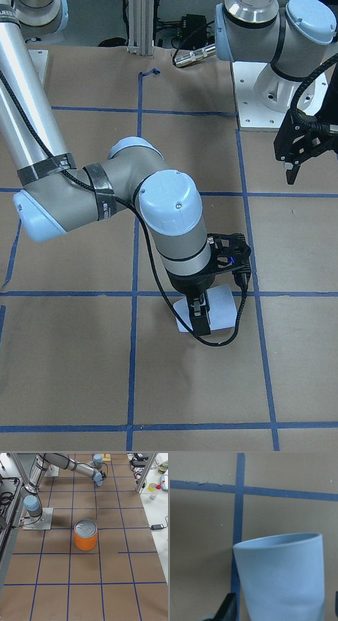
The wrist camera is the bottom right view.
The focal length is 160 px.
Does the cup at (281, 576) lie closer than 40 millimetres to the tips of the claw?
yes

